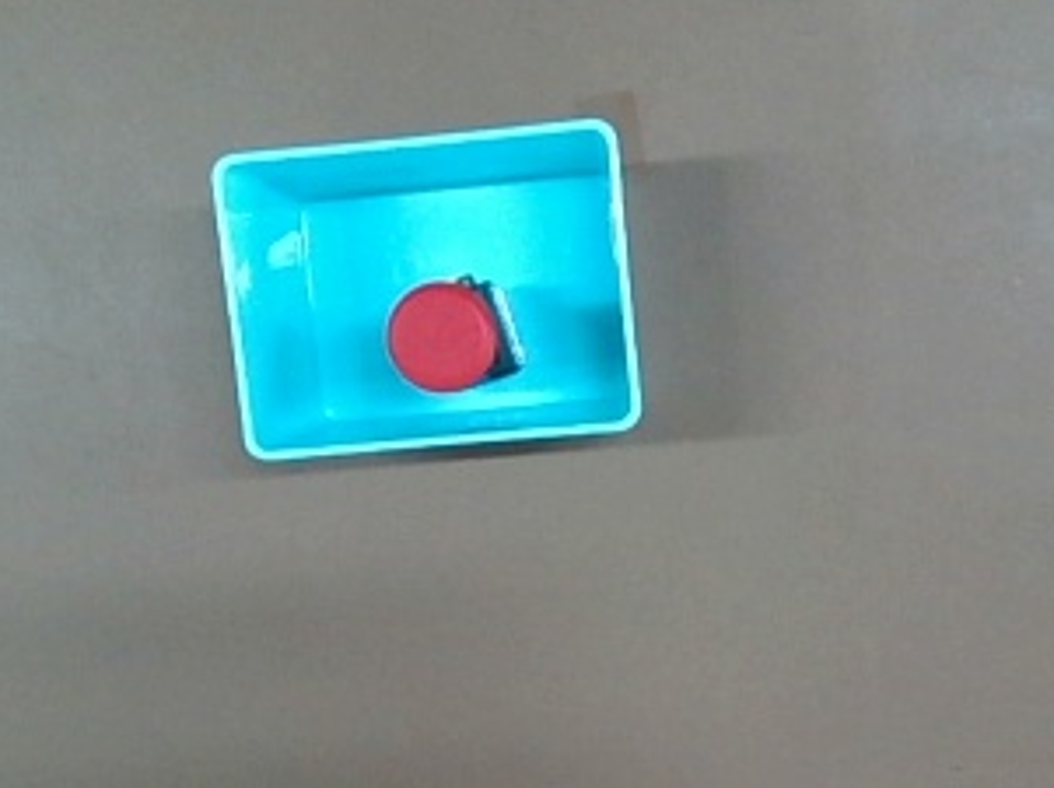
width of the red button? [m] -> 0.038 metres.
